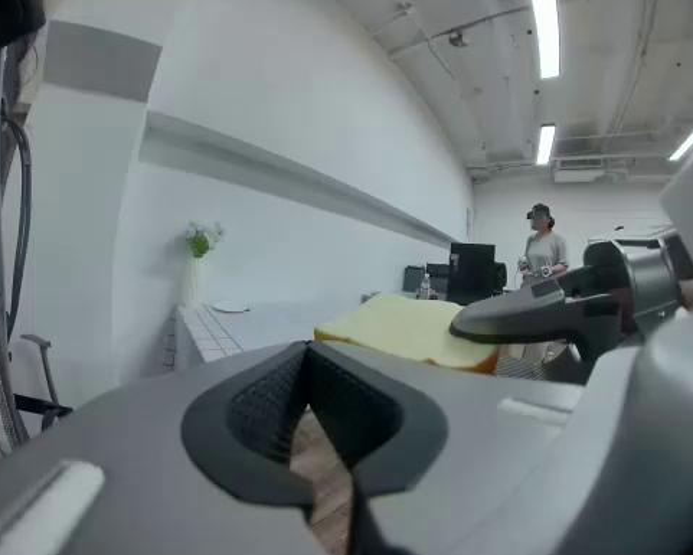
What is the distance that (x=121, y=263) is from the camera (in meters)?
0.538

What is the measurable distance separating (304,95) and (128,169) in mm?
889

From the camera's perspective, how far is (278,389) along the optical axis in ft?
0.285

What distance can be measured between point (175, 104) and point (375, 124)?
4.324 feet

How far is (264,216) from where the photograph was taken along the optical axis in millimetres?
974

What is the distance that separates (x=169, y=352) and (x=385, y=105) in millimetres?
2142

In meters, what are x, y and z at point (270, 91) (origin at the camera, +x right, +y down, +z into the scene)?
(-0.317, -0.815, 0.700)

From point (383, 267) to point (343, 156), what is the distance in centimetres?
108.0

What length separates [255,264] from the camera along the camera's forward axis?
3.262 ft

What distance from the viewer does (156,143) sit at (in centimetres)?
52.3

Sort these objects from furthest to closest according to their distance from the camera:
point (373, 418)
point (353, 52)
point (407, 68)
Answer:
point (407, 68), point (353, 52), point (373, 418)

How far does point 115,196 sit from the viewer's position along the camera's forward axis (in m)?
0.376

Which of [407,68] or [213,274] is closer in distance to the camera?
[213,274]

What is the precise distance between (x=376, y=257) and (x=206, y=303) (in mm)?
1354

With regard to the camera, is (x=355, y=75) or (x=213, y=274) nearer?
(x=213, y=274)

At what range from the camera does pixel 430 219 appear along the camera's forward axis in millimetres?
2289

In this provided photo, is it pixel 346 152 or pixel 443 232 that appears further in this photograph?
pixel 443 232

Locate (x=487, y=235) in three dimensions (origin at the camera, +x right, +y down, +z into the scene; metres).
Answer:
(3.009, -0.782, 4.241)

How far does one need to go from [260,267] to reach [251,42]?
1.092 meters

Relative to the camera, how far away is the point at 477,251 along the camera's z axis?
1851 millimetres

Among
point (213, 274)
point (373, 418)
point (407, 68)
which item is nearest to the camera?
point (373, 418)

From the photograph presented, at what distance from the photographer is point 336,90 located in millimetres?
1007

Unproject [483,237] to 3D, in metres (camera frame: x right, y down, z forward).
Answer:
(2.932, -0.762, 4.293)
